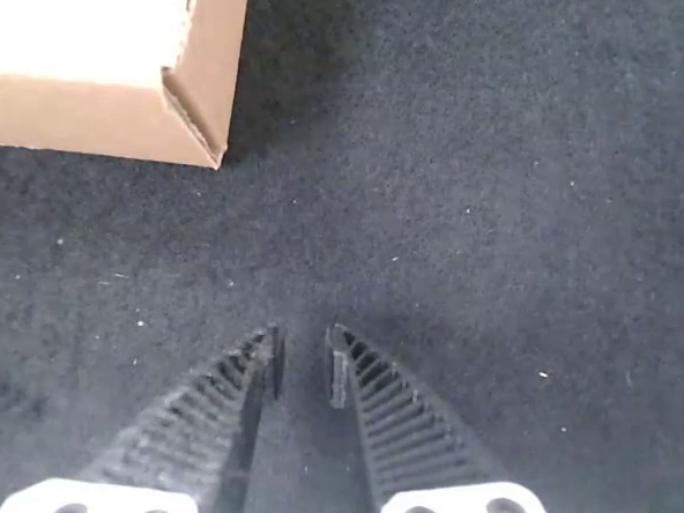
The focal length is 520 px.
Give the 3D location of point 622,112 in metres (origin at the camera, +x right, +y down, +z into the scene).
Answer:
(0.086, -0.044, 0.165)

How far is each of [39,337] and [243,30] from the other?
0.11m

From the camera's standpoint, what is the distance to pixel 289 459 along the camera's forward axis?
6.15 inches

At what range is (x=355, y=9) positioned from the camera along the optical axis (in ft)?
0.55

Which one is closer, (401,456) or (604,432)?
(401,456)

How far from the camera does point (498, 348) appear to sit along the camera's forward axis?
160 mm

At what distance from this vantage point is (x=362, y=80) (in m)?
0.17

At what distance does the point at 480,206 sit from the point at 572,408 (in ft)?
0.22

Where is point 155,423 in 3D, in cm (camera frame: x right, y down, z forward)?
(-3.3, 2.9, 9.2)

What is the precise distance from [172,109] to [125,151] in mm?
50

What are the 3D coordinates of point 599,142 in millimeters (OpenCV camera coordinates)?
(79, -35, 165)

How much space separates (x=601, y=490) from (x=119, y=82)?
0.547 feet

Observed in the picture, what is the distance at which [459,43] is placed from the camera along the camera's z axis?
0.546ft

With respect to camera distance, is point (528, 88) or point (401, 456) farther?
point (528, 88)

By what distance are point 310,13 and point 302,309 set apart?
9.3cm

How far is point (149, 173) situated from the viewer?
0.16 m

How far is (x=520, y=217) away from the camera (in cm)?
16.2

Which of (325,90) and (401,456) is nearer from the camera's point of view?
(401,456)

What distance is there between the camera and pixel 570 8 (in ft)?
0.55

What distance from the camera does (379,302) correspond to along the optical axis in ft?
0.52

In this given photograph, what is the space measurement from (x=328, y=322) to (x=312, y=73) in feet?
0.26
